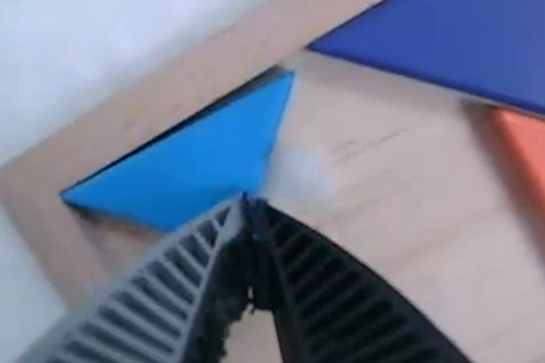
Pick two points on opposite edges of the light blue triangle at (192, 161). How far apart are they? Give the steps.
True size ≈ 1.5 cm
Edge pixels: (174, 130), (217, 203)
Apparent size = √((217 - 174)² + (203 - 130)²) = 85 px
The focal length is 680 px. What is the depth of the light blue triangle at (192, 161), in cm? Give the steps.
Distance = focal length × true size / apparent size = 680 × 1.5 / 85 = 12.0 cm
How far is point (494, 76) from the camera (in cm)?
11.5
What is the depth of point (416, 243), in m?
0.13
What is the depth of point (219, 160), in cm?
11.8
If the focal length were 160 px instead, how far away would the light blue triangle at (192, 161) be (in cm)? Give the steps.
Distance = focal length × true size / apparent size = 160 × 1.5 / 85 = 2.8 cm
